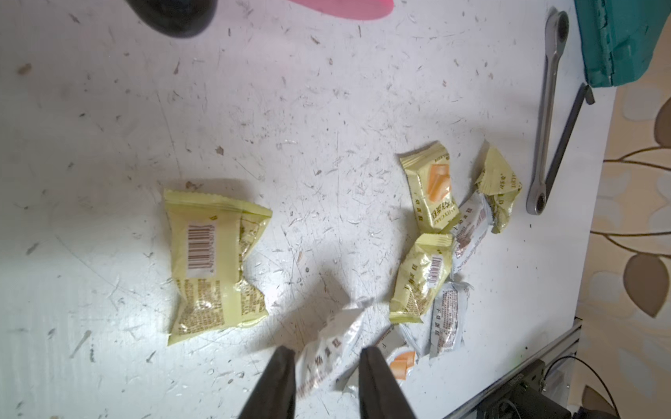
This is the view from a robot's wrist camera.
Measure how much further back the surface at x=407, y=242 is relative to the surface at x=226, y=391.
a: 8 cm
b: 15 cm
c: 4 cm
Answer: a
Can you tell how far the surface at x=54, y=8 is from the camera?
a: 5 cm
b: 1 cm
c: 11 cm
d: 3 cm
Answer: c
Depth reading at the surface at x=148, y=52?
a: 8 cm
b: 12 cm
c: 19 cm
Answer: b
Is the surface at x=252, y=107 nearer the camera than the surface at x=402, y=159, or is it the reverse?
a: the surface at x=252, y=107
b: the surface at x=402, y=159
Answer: a
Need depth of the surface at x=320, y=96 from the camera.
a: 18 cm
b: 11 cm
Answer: a
